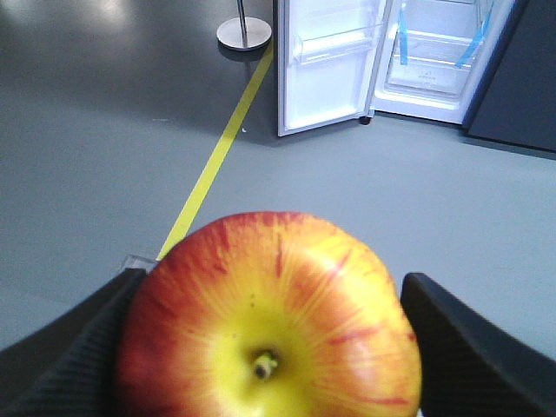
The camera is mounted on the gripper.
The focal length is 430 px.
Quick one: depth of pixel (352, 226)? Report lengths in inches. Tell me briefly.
The camera is separated from pixel (352, 226) by 56.8in.
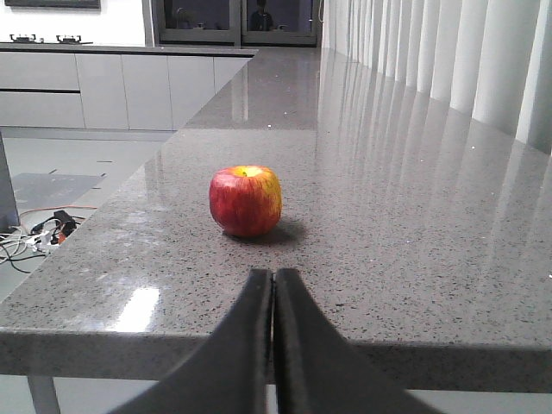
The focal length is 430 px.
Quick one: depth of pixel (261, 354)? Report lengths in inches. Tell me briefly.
The camera is separated from pixel (261, 354) by 3.1in.
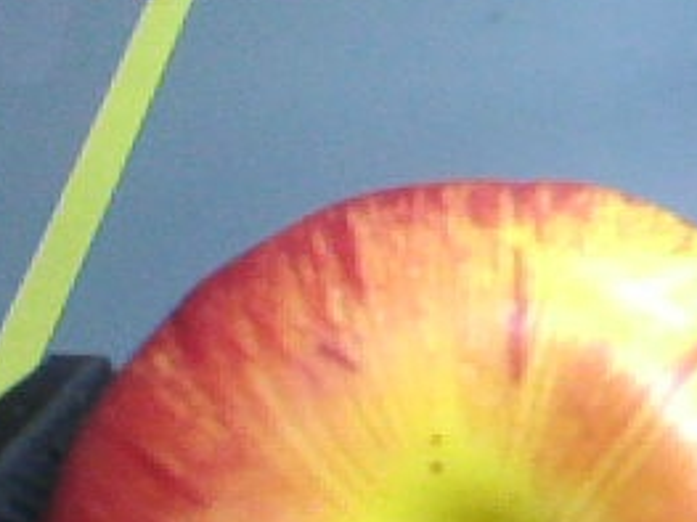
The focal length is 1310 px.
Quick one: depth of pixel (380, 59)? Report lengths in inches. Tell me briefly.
The camera is separated from pixel (380, 59) by 63.5in.
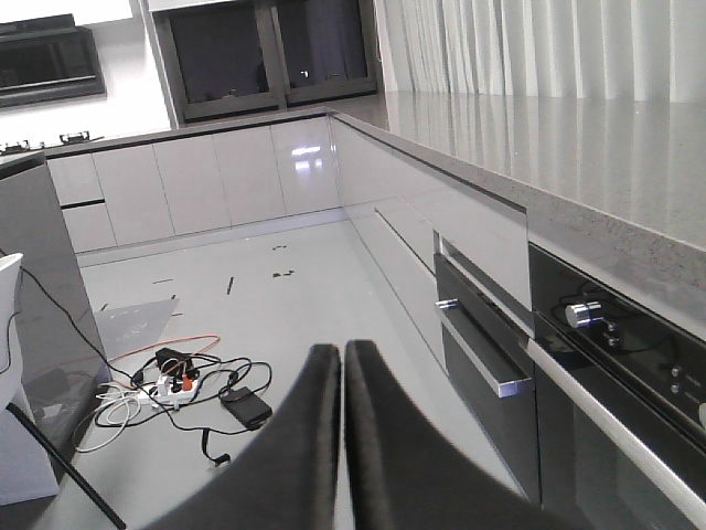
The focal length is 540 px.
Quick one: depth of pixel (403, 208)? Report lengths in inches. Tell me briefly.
The camera is separated from pixel (403, 208) by 72.0in.
